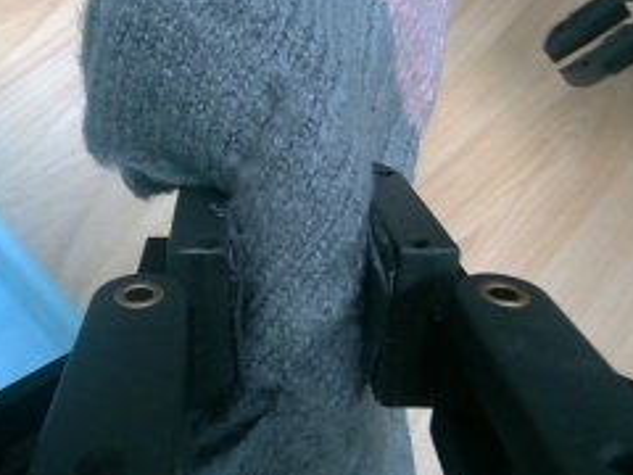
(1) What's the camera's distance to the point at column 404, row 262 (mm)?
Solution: 81 millimetres
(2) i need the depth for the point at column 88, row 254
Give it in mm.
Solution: 244 millimetres
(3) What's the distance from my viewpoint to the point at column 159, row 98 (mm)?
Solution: 87 millimetres
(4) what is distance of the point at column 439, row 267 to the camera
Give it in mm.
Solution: 81 millimetres
